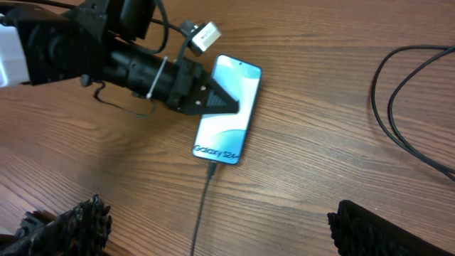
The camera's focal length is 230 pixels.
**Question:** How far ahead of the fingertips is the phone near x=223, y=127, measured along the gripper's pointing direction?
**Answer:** The forward distance from the fingertips along the tool axis to the phone near x=223, y=127 is 0.255 metres.

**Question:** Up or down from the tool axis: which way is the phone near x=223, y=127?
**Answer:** For pointing at the phone near x=223, y=127, the required vertical shift in the gripper frame is down.

